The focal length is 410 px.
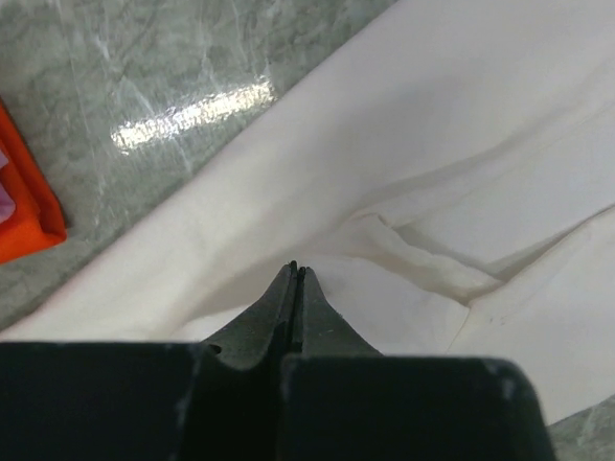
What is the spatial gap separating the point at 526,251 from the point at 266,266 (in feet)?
0.468

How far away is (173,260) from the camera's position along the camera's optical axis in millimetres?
218

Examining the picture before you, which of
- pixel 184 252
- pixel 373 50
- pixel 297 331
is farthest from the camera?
pixel 184 252

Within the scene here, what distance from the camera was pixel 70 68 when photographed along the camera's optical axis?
0.628 feet

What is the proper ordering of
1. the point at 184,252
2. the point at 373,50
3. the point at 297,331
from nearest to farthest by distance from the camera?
the point at 297,331 → the point at 373,50 → the point at 184,252

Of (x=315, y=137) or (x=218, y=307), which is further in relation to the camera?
(x=218, y=307)

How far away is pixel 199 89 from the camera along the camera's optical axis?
0.195 m

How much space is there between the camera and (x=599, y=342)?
238 mm

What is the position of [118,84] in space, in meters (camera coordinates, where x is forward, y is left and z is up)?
(0.194, 0.089, 0.069)

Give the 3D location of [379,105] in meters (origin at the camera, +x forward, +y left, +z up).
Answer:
(0.199, -0.035, 0.061)

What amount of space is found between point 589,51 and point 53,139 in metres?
0.264

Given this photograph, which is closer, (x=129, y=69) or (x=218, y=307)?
(x=129, y=69)

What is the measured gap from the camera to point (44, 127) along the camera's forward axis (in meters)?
0.200

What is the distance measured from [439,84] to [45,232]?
0.206 meters

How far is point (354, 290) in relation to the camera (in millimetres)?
220

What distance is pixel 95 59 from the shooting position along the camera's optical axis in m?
0.190

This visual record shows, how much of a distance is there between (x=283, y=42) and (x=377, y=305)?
5.58 inches

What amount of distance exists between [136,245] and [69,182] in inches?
1.83

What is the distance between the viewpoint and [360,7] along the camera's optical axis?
18.5 centimetres

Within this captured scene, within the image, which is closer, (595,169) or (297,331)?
(297,331)

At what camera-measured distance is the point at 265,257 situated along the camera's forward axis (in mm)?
220

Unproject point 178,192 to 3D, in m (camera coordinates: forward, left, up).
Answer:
(0.202, 0.063, 0.018)

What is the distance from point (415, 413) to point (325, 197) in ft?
0.611
